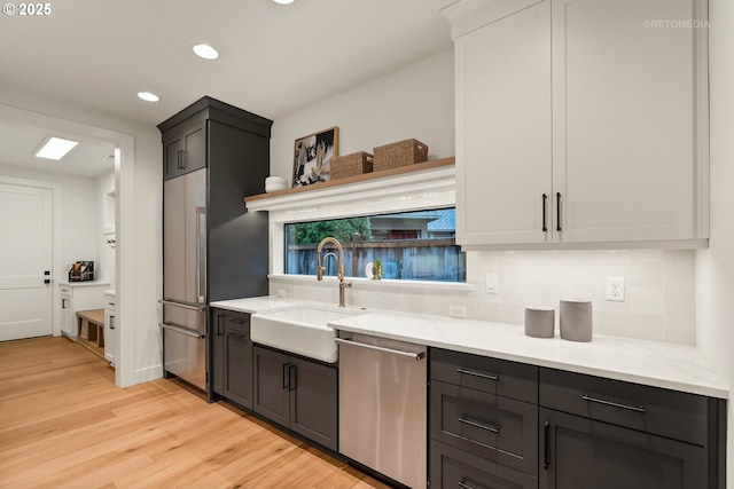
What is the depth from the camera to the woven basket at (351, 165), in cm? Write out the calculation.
Edges: (329, 169), (373, 160)
True span parallel to the image plane: about 31.5 cm
Span in the image = sqrt((373 - 329)^2 + (169 - 160)^2) = 45 px
Focal length: about 360 px
Depth = focal length * true span / span in the image = 360 * 31.5 / 45 = 252.0 cm
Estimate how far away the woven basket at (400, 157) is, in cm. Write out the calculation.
Edges: (372, 160), (428, 148)
True span parallel to the image plane: about 36.0 cm
Span in the image = sqrt((428 - 372)^2 + (160 - 148)^2) = 57 px
Depth = focal length * true span / span in the image = 360 * 36.0 / 57 = 227.4 cm
